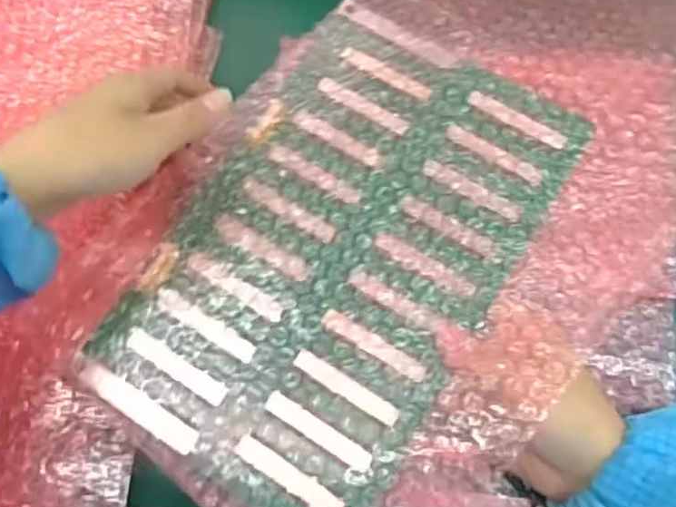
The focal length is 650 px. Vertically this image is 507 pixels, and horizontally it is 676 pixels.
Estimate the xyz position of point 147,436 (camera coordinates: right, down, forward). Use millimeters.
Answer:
(-97, 93, 329)

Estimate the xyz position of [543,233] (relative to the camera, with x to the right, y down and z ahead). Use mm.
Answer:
(110, -11, 350)

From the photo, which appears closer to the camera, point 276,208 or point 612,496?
point 612,496

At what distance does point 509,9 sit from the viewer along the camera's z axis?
16.05 inches

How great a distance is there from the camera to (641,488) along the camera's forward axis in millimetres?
283

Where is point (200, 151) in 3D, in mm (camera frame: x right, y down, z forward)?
(-79, -58, 373)

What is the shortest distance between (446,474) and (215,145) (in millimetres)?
217

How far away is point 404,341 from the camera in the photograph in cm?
32.9

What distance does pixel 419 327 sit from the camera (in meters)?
0.330

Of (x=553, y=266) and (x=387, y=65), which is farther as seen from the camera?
(x=387, y=65)

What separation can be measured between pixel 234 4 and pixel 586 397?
337mm

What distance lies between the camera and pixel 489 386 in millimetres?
303

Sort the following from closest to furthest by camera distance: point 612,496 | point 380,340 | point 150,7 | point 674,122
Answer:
1. point 612,496
2. point 380,340
3. point 674,122
4. point 150,7

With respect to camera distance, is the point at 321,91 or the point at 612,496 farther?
the point at 321,91

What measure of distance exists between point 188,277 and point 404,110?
0.156 metres

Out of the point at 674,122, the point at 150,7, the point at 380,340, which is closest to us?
the point at 380,340

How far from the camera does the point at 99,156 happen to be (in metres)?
0.293

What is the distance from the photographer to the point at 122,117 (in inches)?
11.92

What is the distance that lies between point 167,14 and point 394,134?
0.171m

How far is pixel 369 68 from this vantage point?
0.392 meters

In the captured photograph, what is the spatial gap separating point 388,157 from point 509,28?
11.6 cm

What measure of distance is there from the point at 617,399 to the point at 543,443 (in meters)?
0.080

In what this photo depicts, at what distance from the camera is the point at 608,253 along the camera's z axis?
0.334 metres
